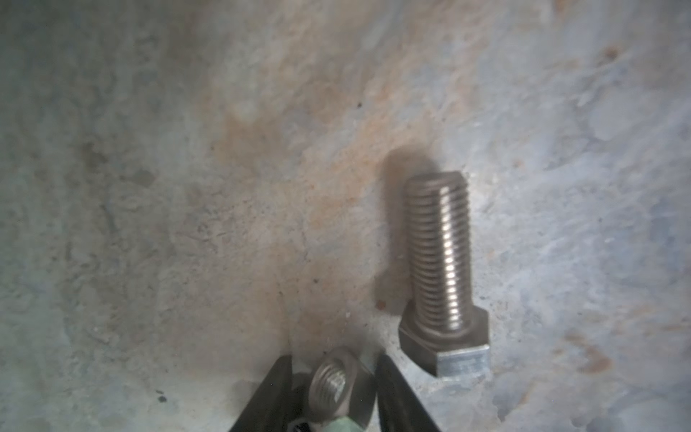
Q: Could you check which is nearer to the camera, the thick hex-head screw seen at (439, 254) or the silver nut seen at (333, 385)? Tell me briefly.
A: Looks like the thick hex-head screw.
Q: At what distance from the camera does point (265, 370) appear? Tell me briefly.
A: The depth is 3.8 inches.
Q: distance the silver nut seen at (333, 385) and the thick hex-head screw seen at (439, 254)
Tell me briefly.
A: approx 2.2 inches
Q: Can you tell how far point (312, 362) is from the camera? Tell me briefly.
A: The depth is 3.7 inches.
